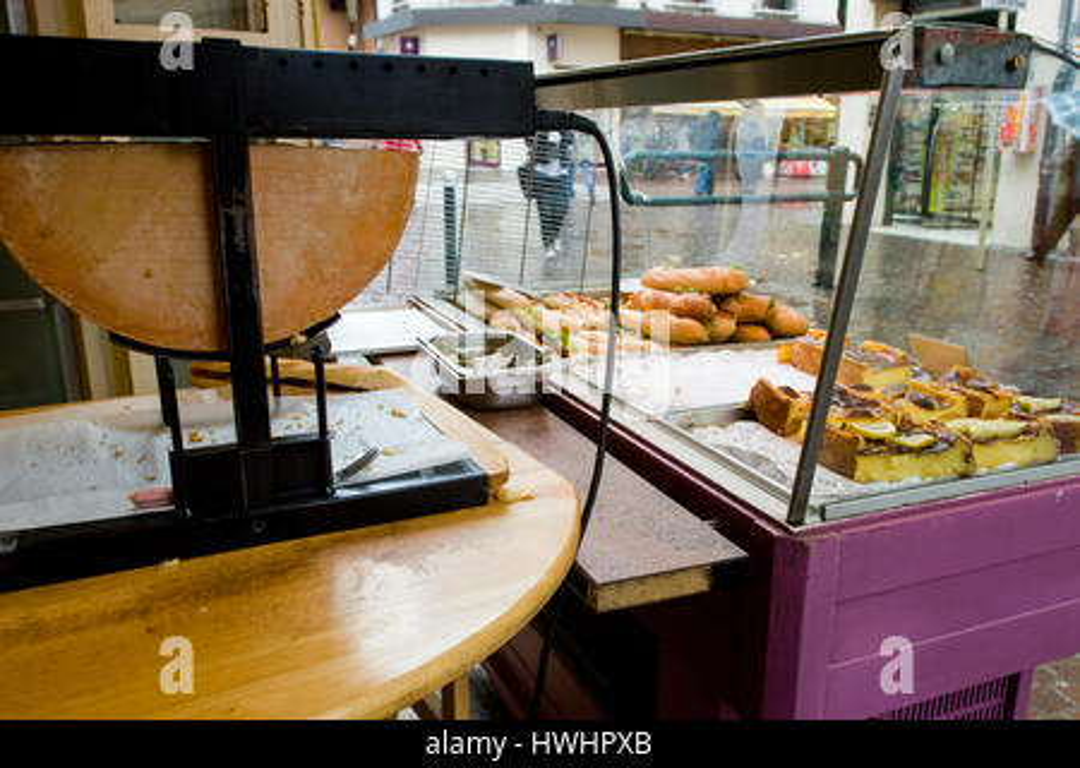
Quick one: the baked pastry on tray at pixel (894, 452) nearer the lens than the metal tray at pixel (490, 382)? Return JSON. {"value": true}
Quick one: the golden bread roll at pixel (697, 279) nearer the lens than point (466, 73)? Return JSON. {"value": false}
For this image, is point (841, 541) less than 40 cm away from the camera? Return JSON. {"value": false}
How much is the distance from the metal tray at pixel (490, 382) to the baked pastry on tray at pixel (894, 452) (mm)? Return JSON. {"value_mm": 476}
